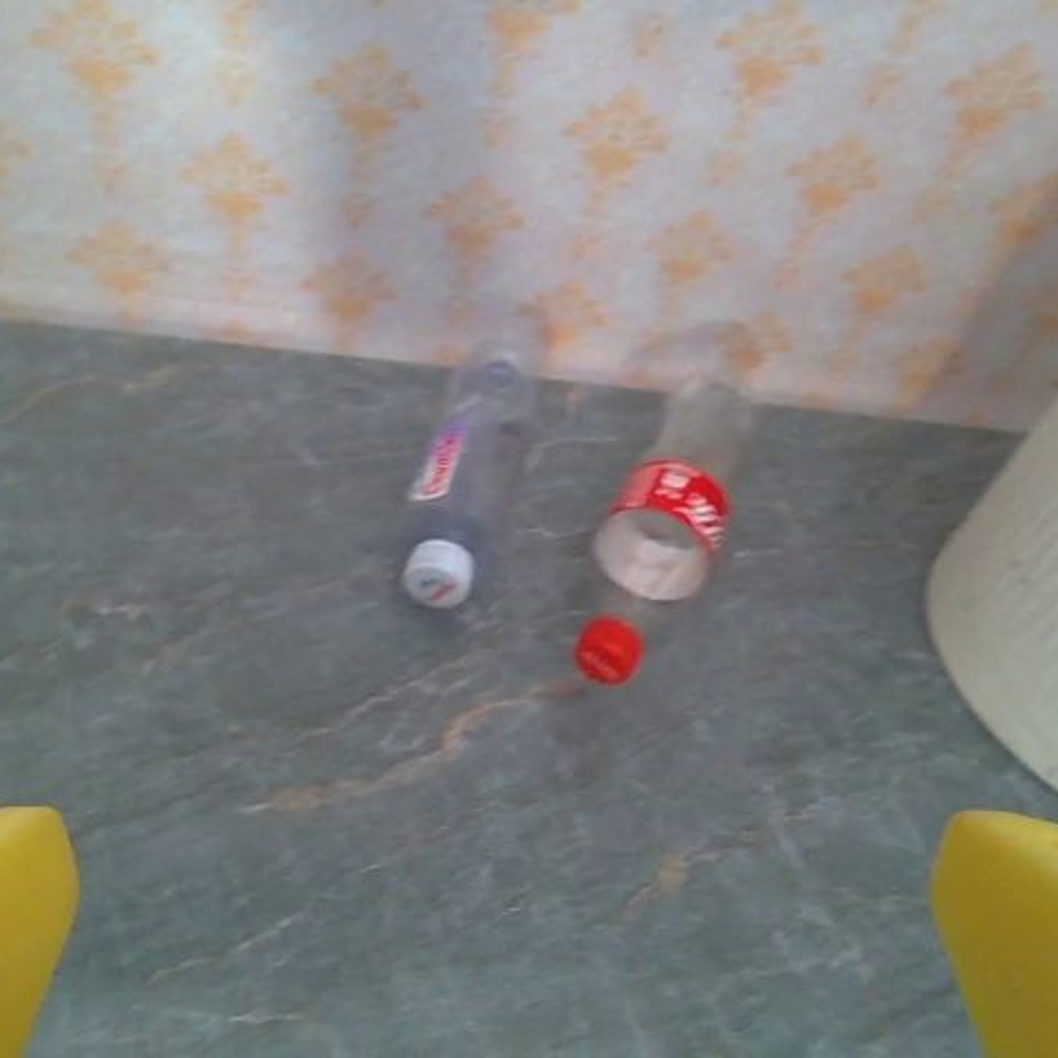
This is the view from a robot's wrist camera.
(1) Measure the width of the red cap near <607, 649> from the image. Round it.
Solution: 3 cm
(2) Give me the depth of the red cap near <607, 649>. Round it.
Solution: 40 cm
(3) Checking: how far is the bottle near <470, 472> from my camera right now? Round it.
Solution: 44 cm
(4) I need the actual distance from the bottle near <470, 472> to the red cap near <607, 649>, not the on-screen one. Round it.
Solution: 11 cm
